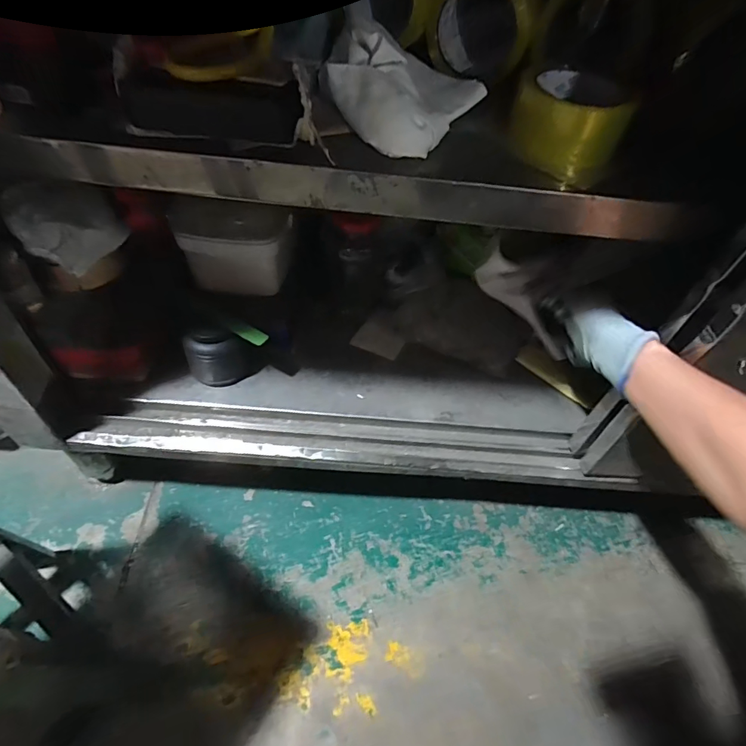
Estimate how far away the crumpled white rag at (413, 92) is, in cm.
40.0
